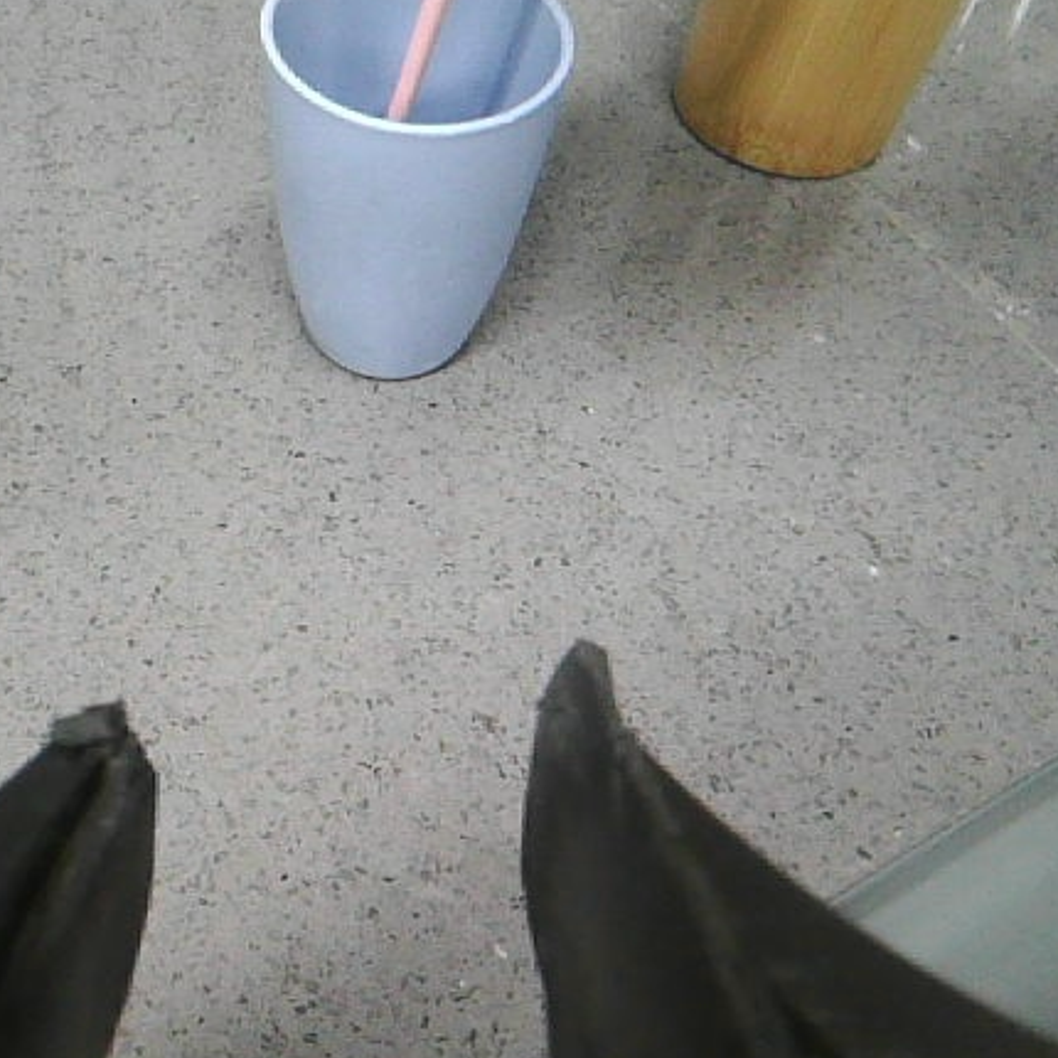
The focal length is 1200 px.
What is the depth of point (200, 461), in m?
0.356
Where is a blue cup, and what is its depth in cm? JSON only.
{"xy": [402, 217], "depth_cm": 30.7}
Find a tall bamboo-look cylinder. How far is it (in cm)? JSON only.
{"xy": [800, 72], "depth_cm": 40.1}
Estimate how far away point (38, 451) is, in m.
0.355
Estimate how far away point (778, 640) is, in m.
0.333
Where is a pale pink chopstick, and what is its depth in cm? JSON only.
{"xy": [414, 82], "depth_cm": 32.9}
